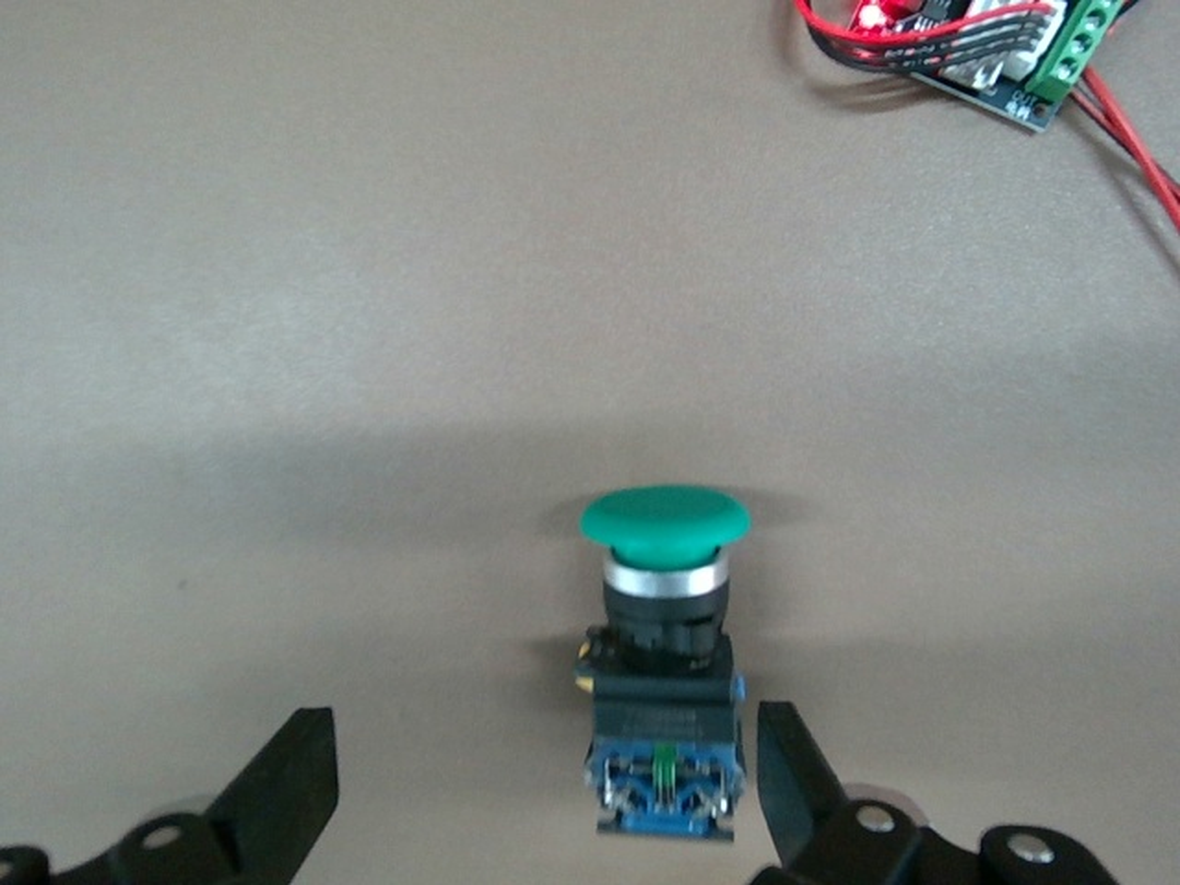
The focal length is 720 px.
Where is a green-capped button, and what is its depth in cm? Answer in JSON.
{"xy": [657, 526], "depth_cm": 16.2}
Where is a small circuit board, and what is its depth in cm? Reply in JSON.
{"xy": [1026, 82], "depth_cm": 15.3}
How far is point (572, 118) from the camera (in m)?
0.172
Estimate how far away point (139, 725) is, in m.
0.212
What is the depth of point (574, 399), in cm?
18.1
